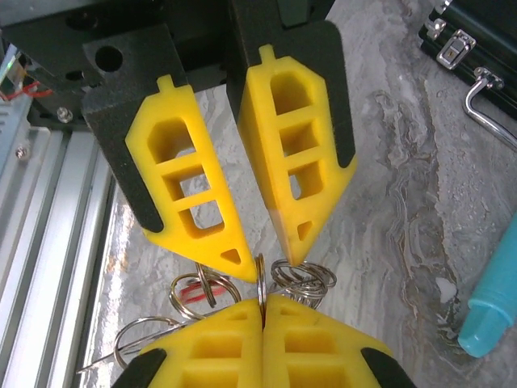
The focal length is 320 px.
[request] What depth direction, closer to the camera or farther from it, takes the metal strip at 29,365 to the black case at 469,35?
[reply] Farther
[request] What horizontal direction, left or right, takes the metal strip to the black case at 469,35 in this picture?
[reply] Right
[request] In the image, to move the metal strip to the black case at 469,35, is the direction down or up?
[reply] Up
